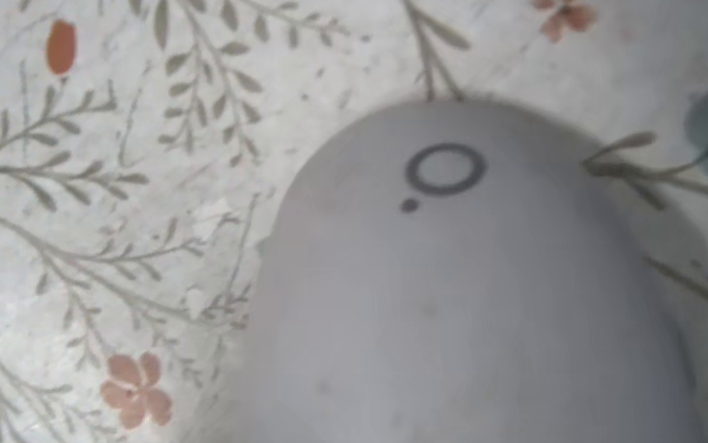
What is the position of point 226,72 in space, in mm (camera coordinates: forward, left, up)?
(106, 23, 25)

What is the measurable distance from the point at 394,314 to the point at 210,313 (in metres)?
0.04

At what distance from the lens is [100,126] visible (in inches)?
4.23

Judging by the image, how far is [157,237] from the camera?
105mm

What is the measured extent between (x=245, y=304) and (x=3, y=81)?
61 millimetres

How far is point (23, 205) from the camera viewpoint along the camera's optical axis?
108 millimetres

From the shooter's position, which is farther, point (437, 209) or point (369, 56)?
point (369, 56)

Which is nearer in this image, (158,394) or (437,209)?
(437,209)

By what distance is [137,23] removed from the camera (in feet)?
0.35

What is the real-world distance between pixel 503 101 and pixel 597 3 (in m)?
0.02

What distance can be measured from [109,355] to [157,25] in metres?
0.06

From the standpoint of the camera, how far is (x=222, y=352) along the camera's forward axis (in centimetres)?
10.3

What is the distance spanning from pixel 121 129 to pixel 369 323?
0.06 metres

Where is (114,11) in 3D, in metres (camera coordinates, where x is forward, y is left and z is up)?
(0.108, 0.044, 0.036)

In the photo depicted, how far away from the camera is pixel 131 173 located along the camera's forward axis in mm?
106

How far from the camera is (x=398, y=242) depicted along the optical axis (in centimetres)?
7.8

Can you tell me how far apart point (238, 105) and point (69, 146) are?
3.3cm

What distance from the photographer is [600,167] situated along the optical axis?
98 mm

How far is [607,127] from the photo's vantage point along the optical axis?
9.8 centimetres

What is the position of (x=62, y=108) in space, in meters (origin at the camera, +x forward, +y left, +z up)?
(0.108, 0.055, 0.019)
